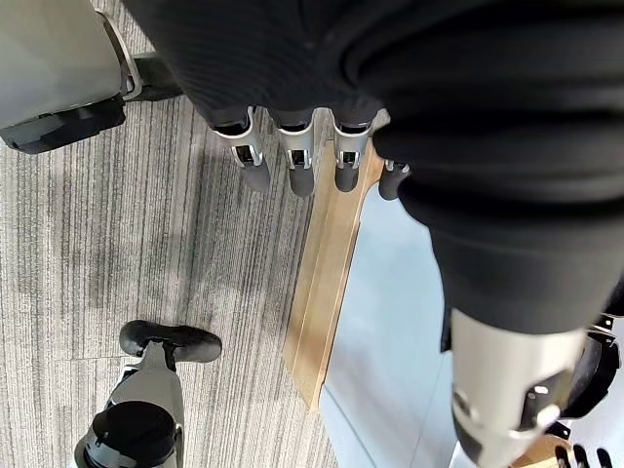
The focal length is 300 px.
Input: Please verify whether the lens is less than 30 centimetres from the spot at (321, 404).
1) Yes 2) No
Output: 2)
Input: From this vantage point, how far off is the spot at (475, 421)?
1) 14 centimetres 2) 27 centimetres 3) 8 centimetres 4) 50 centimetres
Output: 3)
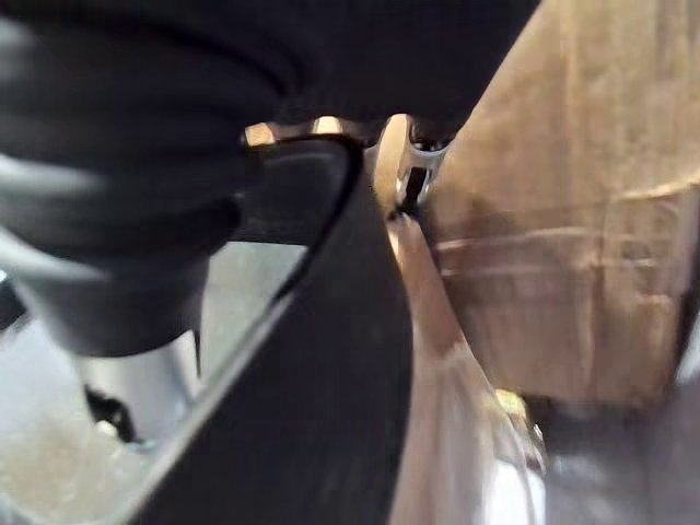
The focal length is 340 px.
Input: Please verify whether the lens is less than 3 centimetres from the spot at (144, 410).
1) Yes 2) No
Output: 2)
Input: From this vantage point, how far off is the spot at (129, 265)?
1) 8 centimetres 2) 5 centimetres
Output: 2)
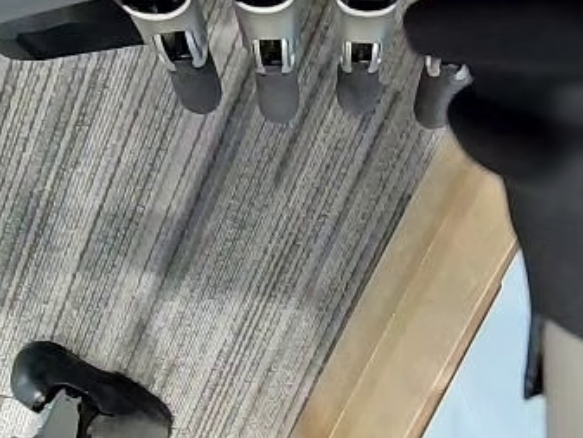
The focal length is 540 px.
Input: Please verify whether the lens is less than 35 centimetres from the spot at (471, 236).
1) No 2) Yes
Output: 1)
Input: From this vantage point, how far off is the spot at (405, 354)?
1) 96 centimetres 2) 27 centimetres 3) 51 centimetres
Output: 3)
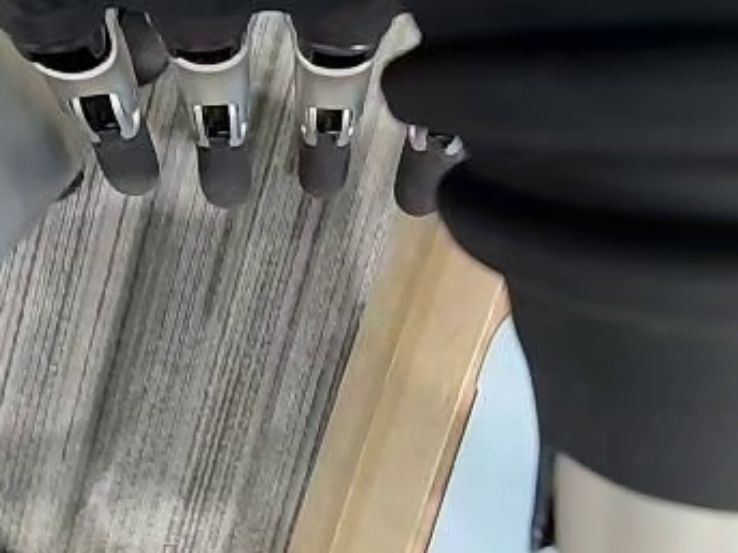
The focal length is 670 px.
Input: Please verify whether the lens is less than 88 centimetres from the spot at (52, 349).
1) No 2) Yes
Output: 2)
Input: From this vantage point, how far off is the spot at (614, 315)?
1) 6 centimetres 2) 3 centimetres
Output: 1)
